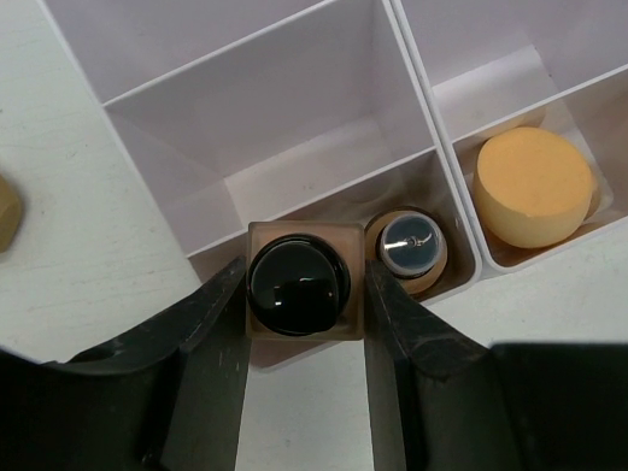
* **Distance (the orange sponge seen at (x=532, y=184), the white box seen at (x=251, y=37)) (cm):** 10.5
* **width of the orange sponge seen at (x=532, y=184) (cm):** 4.1
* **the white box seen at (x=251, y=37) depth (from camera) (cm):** 14.5
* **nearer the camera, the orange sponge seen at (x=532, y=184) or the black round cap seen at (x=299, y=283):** black round cap
